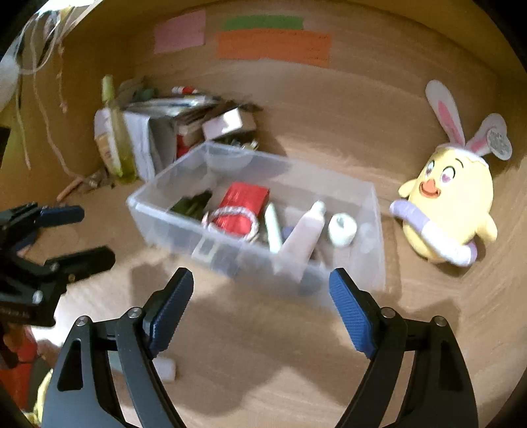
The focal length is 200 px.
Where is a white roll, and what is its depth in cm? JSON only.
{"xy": [342, 228], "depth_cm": 24.6}
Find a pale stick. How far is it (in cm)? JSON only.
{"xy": [273, 227], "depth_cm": 24.8}
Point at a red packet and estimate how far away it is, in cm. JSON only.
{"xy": [245, 202], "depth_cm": 26.6}
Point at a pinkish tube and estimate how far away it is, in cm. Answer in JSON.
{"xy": [304, 233], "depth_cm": 22.3}
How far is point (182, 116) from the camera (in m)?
0.270
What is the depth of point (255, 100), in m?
0.325
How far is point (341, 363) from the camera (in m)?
0.144
